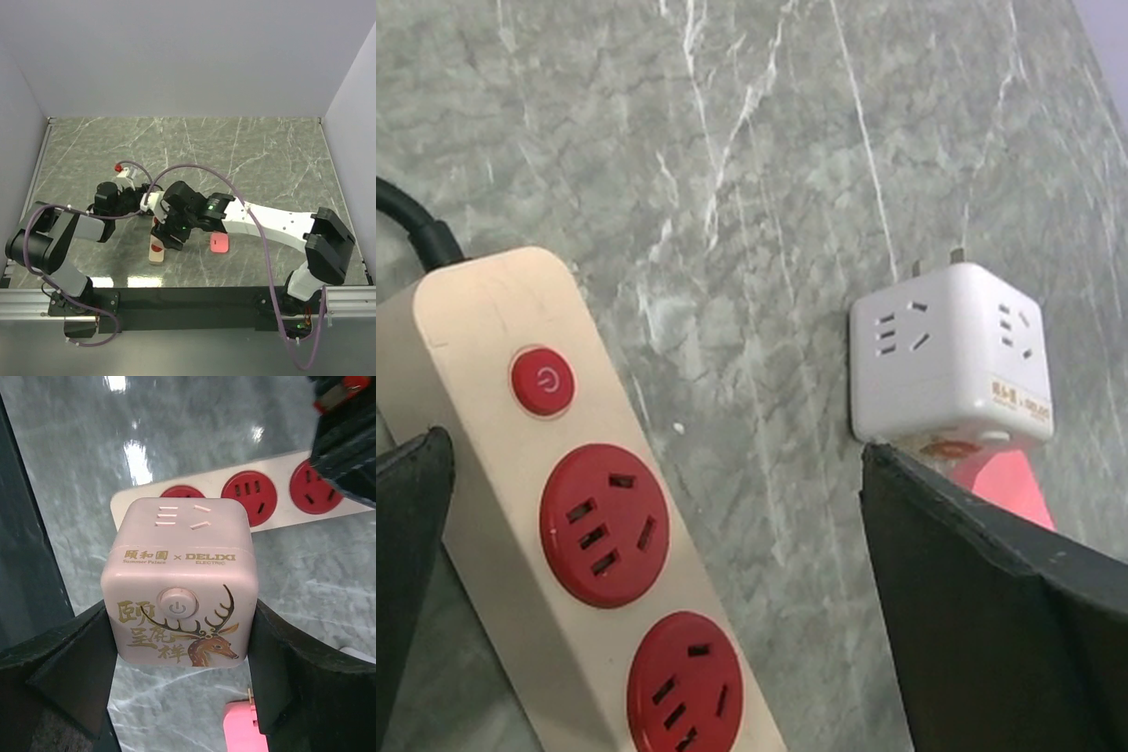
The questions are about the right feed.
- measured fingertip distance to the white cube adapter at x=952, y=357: 5.5 in
